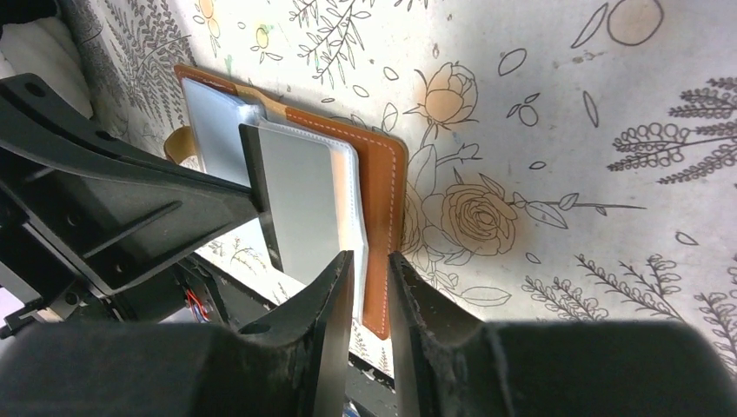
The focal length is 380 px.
Is the target, the grey credit card seen at <299, 200>, left or right of where the fingers are? From what I can see, left.
Along the line the hand is pointing, how far ahead of the fingertips does the grey credit card seen at <299, 200> lie? About 29 millimeters along the axis.
Work out how far the card holder seen at <383, 182> is from the camera's viewpoint. Its depth is about 138 millimeters.
How far must I translate sideways so my jaws align with the card holder seen at <383, 182>? Approximately 5 millimeters to the right.
